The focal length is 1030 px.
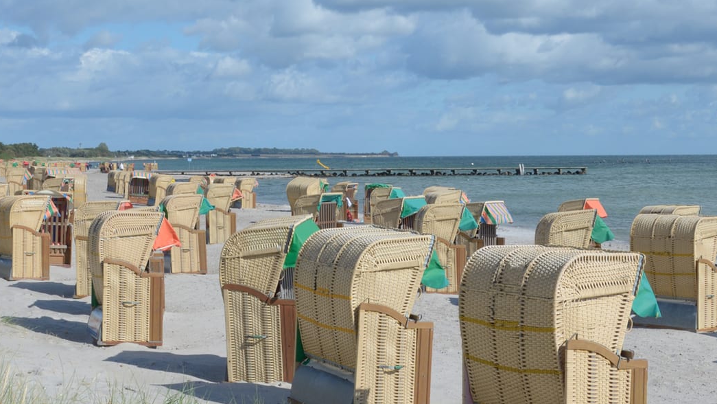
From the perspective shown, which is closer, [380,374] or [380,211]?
[380,374]

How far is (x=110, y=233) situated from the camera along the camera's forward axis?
12.4 metres

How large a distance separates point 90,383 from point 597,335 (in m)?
4.41

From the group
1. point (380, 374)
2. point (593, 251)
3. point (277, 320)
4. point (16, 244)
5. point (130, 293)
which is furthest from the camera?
point (16, 244)

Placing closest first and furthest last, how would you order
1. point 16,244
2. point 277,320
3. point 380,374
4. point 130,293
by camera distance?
point 380,374, point 277,320, point 130,293, point 16,244

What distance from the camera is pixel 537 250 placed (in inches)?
282

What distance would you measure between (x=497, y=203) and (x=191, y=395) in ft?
36.9

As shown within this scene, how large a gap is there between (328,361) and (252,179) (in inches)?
1589

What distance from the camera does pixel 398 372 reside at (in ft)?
27.9

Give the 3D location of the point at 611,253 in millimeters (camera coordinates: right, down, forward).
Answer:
(1730, 346, 6940)

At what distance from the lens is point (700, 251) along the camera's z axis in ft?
46.5

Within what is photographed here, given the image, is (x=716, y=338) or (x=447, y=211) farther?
(x=447, y=211)

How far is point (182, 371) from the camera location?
10938 mm

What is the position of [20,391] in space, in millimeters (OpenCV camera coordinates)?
(-1701, 965, 5411)

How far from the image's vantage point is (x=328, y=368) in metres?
9.05

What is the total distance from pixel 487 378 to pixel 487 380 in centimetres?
1

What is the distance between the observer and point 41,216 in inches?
719

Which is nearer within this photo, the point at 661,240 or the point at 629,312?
the point at 629,312

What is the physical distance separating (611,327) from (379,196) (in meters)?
15.5

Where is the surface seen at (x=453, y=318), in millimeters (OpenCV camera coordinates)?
(1401, 1724, 15224)

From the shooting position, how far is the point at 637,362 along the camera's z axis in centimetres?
695

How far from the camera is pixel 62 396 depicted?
5776mm

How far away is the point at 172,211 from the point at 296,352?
12523 millimetres
